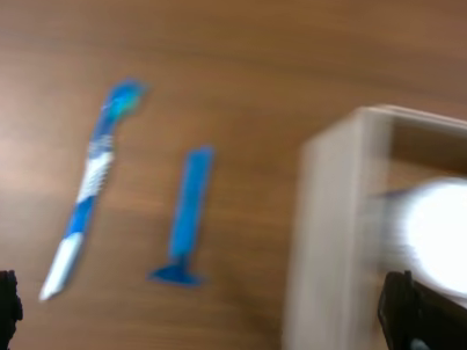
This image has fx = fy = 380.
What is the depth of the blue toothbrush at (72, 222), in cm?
32.1
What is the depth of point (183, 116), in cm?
34.2
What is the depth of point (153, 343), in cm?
29.9
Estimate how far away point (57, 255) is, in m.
0.305
